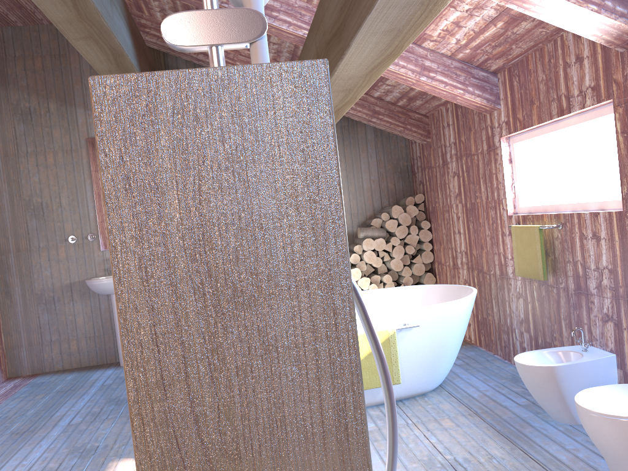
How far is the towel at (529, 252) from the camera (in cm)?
367.5
